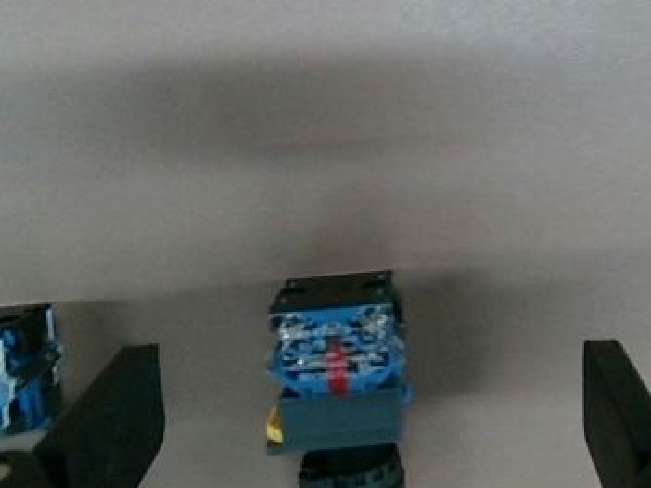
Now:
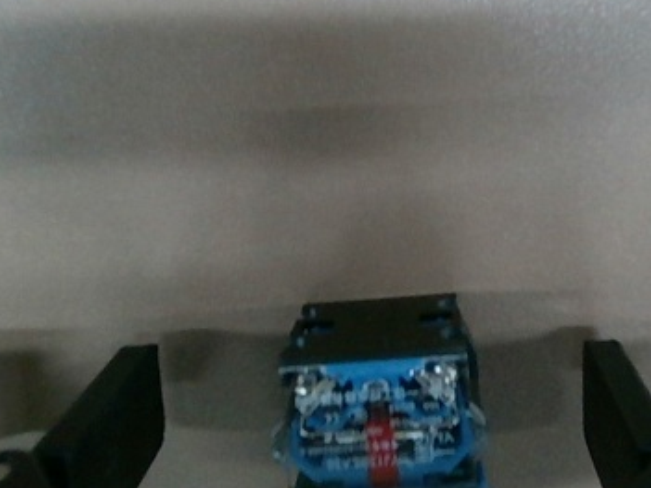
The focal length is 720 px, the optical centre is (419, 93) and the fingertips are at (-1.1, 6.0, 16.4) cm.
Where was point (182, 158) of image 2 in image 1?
[201, 180]
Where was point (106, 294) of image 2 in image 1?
[151, 272]
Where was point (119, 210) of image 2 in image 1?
[159, 214]
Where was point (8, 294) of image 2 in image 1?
[82, 274]
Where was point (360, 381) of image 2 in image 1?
[321, 322]
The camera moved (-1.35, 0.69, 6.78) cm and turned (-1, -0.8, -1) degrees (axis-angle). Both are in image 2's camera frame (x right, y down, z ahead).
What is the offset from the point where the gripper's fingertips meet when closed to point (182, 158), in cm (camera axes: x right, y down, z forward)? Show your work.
Match in image 1: (201, 180)
Lens distortion: small
With the camera's turn undone = (201, 180) rotated by (1, 0.8, 1) degrees = (211, 163)
Parallax in x = 211 − 182 = 29 px
Pixels from centre = 211 − 419 = -208 px
Depth = (focal length × move right − pixels from centre × move ahead) ÷ parallax = (720 × (-1.35) − (-208) × 6.78) ÷ 29 = (-972 − (-1410.24)) ÷ 29 = 438.24 ÷ 29 = 15.1 cm
Right of the camera = (x − centre x) × depth ÷ focal length = (182 − 419) × 15.1 ÷ 720 = -5.0 cm
Down from the camera = (y − centre y) × depth ÷ focal length = (158 − 93) × 15.1 ÷ 720 = 1.4 cm
Offset = (right, down, depth) − fingertips = (-5.0, 1.4, 15.1) − (-1.1, 6.0, 16.4) = (-3.9, -4.6, -1.3) cm
Would the fingertips close on that exact spot? no
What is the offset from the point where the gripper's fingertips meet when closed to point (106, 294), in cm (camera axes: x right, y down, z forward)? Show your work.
Match in image 1: (151, 272)
Lens distortion: small
With the camera's turn undone = (151, 272) rotated by (1, 0.8, 1) degrees = (161, 253)
Parallax in x = 161 − 106 = 55 px
Pixels from centre = 161 − 419 = -258 px
Depth = (focal length × move right − pixels from centre × move ahead) ÷ parallax = (720 × (-1.35) − (-258) × 6.78) ÷ 55 = (-972 − (-1749.24)) ÷ 55 = 777.24 ÷ 55 = 14.1 cm
Right of the camera = (x − centre x) × depth ÷ focal length = (106 − 419) × 14.1 ÷ 720 = -6.1 cm
Down from the camera = (y − centre y) × depth ÷ focal length = (294 − 93) × 14.1 ÷ 720 = 3.9 cm
Offset = (right, down, depth) − fingertips = (-6.1, 3.9, 14.1) − (-1.1, 6.0, 16.4) = (-5.0, -2.1, -2.3) cm
Would the fingertips close on that exact spot? no
